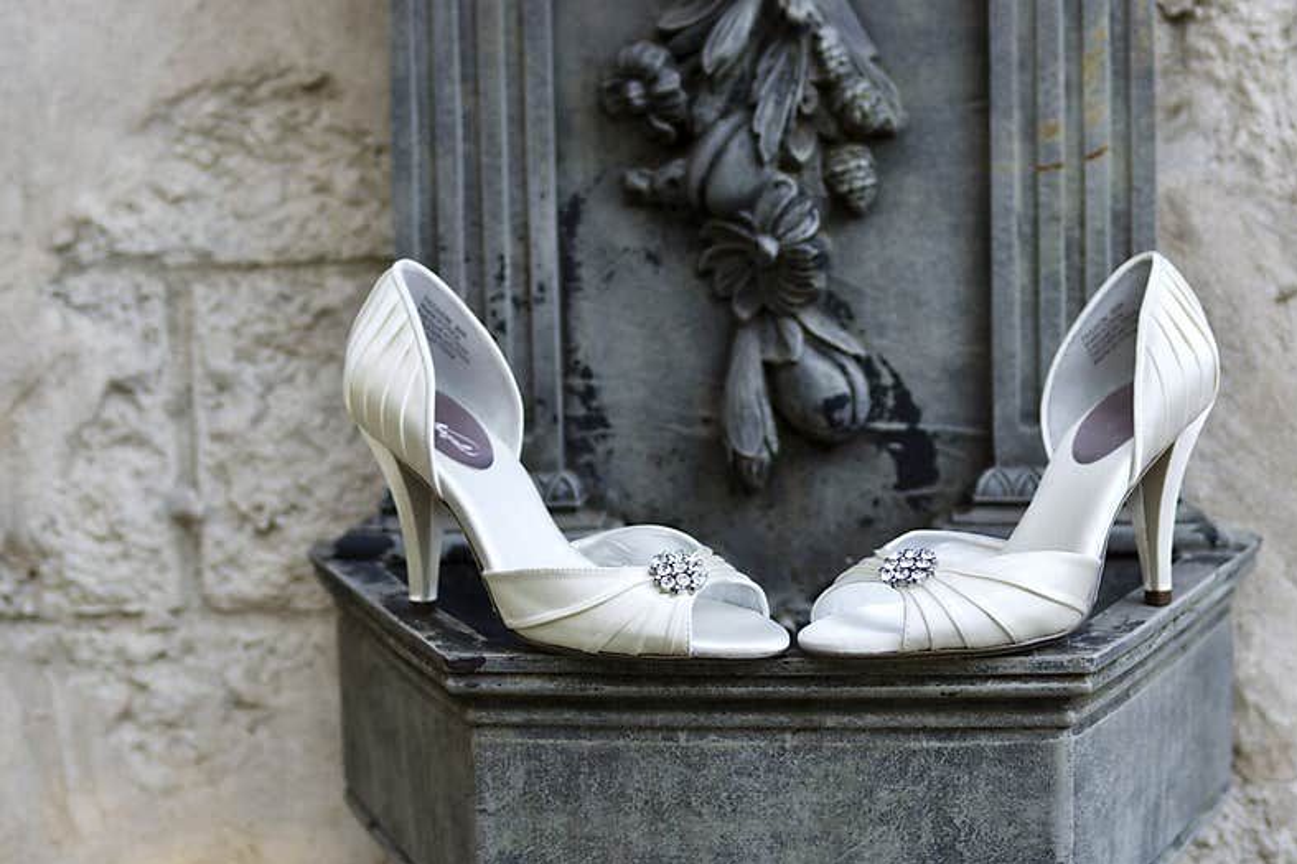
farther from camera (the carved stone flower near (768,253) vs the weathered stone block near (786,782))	The carved stone flower.
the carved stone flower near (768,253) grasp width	7.1 centimetres.
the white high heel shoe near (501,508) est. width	7.9 centimetres.
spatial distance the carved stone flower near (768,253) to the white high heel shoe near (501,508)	21.9 centimetres.
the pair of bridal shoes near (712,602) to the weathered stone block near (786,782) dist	11.3 centimetres.
